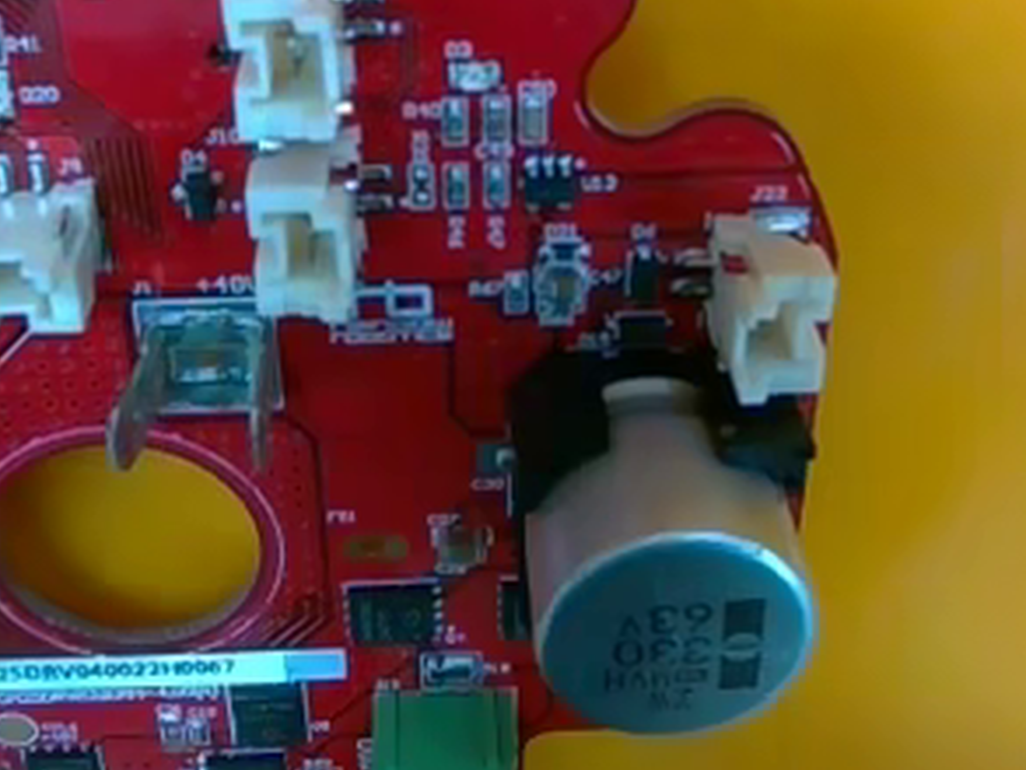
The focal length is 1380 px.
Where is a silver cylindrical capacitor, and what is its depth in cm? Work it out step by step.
Location: (653, 579)
Edge pixels: (653, 378), (682, 730)
Apparent size = sqrt((682 - 653)^2 + (730 - 378)^2) = 353 px
Actual size: about 2.1 cm
Depth = focal length * actual size / apparent size = 1380 * 2.1 / 353 = 8.2 cm
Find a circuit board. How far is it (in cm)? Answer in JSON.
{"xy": [26, 33], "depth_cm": 7.7}
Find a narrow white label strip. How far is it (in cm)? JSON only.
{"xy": [120, 673], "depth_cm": 10.0}
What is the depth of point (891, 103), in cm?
8.8
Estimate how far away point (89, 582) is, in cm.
10.0
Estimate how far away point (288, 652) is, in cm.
9.9
